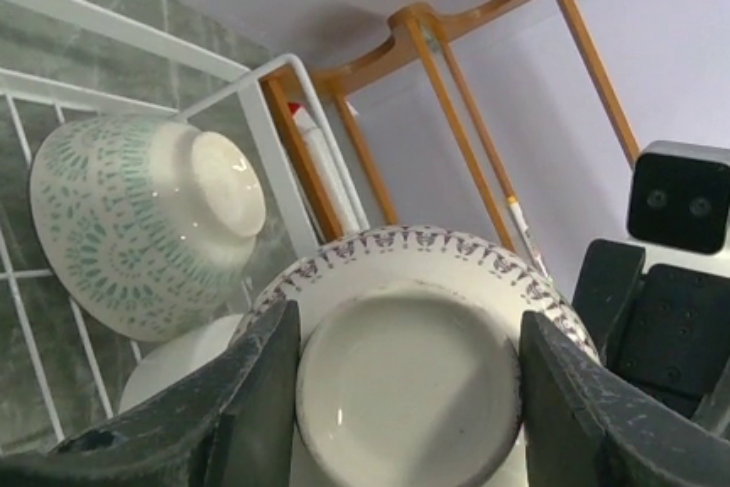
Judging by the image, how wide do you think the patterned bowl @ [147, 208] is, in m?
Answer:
0.10
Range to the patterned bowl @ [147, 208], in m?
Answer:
0.28
